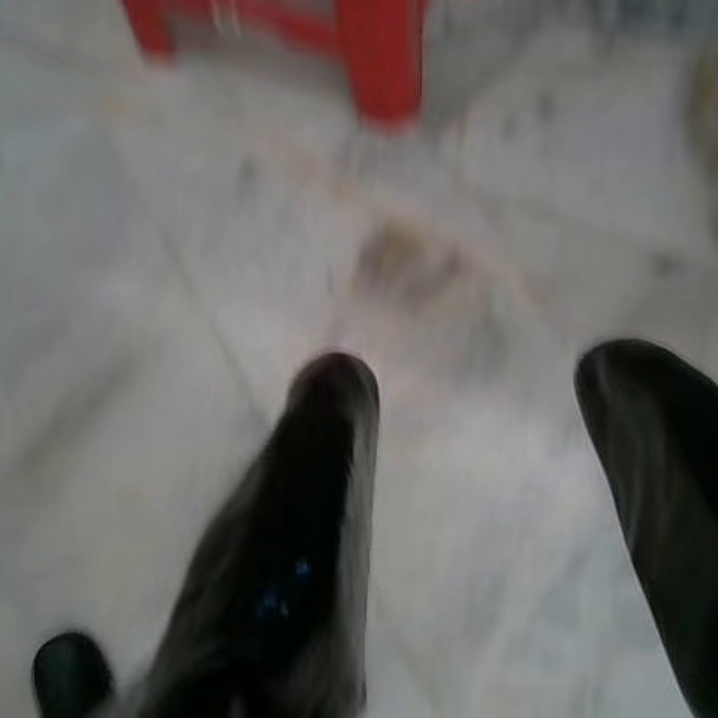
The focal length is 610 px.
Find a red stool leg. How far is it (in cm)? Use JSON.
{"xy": [382, 44], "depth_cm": 54.9}
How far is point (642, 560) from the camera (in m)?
0.082
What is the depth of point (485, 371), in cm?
66.0
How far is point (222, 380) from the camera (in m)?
0.659
